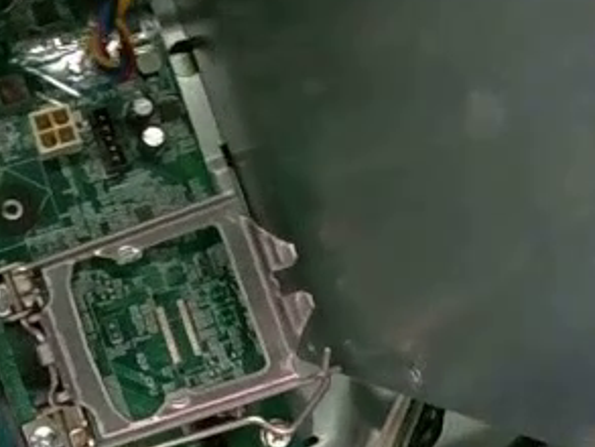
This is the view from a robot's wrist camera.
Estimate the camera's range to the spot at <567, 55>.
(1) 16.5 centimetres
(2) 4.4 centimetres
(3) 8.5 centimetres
(3)
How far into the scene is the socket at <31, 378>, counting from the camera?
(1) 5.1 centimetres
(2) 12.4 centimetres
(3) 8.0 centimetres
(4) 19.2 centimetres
(4)
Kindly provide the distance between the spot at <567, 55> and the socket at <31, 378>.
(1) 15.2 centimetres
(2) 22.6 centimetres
(1)
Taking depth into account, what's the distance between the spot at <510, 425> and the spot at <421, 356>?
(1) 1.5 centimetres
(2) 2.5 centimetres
(2)
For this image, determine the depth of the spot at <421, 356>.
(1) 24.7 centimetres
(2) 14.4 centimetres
(2)
